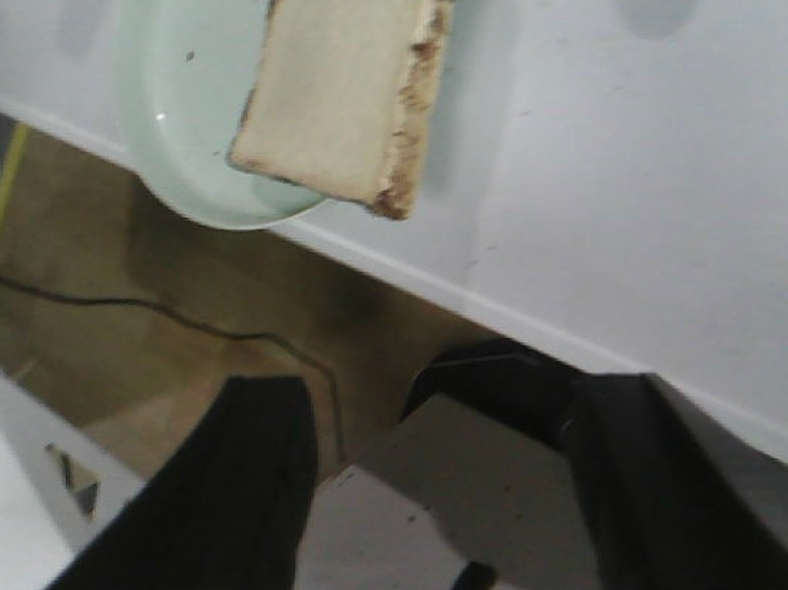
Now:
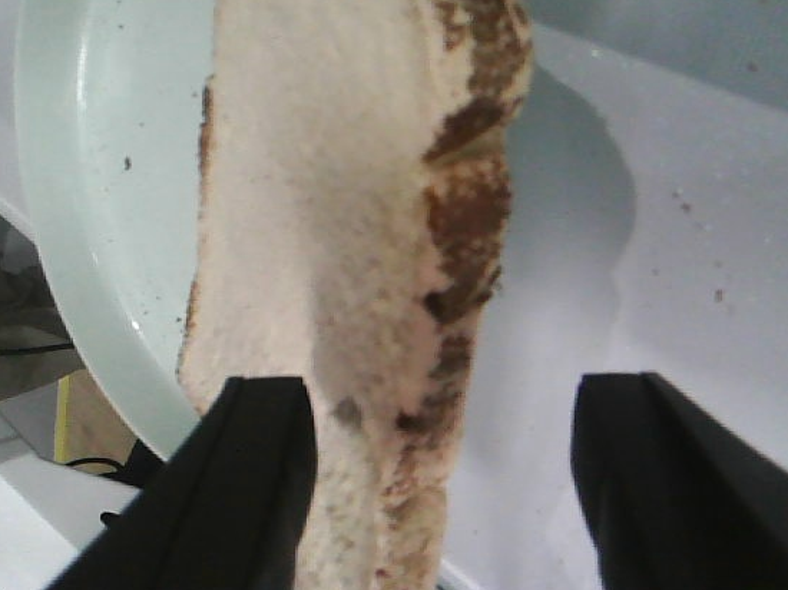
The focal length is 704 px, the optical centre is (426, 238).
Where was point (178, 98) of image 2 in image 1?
[239, 6]
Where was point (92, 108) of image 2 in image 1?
[166, 25]
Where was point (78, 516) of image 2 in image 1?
[21, 448]
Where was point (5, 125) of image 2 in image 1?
[71, 62]
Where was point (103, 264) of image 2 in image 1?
[153, 129]
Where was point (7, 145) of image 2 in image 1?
[69, 77]
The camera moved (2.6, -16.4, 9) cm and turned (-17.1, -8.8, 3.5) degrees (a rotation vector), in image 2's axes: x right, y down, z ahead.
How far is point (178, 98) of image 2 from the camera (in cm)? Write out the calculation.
Match in image 1: (239, 6)
Lens distortion: small
With the camera's turn undone = (239, 6) rotated by (17.1, 8.8, -3.5) degrees = (309, -237)
Parallax in y = -237 - 98 = -335 px
Pixels from centre = -237 - 238 = -475 px
Depth = (focal length * move down - pixels from centre * move ahead) / parallax = (704 * (-16.4) - (-475) * 9) / (-335) = (-11545.6 - (-4275)) / (-335) = -7270.6 / (-335) = 21.7 cm
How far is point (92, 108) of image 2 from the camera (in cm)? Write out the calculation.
Match in image 1: (166, 25)
Lens distortion: small
With the camera's turn undone = (166, 25) rotated by (17.1, 8.8, -3.5) degrees = (236, -202)
Parallax in y = -202 - 108 = -310 px
Pixels from centre = -202 - 238 = -440 px
Depth = (focal length * move down - pixels from centre * move ahead) / parallax = (704 * (-16.4) - (-440) * 9) / (-310) = (-11545.6 - (-3960)) / (-310) = -7585.6 / (-310) = 24.5 cm
